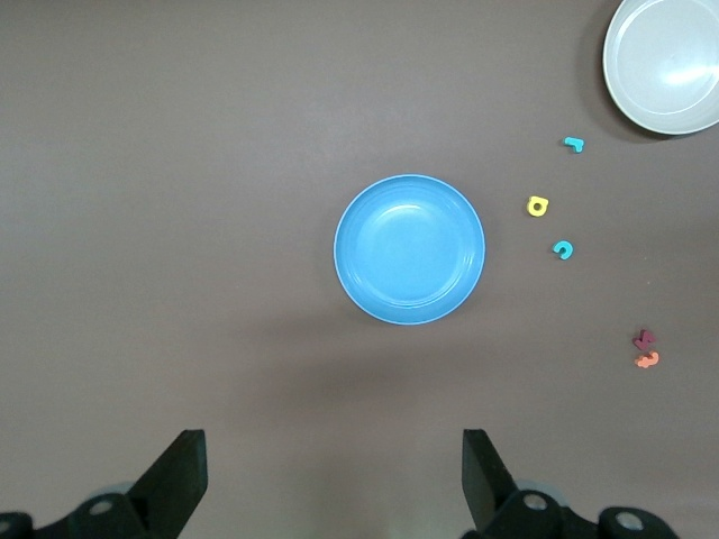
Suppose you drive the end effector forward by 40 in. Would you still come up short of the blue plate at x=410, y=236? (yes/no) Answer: no
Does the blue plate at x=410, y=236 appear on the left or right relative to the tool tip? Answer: From what I can see, right.
